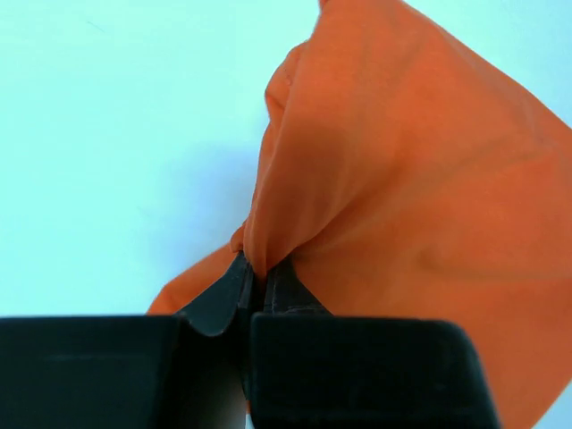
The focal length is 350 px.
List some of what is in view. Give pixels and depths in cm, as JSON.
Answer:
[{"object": "cloth", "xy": [411, 178], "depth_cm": 17.5}]

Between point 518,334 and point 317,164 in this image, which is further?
point 518,334

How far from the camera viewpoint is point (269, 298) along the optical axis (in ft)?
0.30

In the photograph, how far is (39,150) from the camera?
0.25 m

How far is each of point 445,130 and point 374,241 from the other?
68 mm

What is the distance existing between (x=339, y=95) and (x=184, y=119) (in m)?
0.12

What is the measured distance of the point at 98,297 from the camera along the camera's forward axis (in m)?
0.26

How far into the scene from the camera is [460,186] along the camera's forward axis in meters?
0.18

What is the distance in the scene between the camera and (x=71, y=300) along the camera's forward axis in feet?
0.87

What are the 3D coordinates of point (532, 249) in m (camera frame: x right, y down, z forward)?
(0.140, 0.018, 0.192)

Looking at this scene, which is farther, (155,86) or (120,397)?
(155,86)

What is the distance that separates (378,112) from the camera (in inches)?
6.58

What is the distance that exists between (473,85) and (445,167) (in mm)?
47

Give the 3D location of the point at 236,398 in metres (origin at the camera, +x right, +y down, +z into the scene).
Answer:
(-0.009, 0.040, 0.077)

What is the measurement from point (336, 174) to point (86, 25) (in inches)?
8.12

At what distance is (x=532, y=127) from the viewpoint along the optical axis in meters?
0.19

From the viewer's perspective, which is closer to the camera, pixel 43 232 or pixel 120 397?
pixel 120 397

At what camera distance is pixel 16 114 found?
251 millimetres
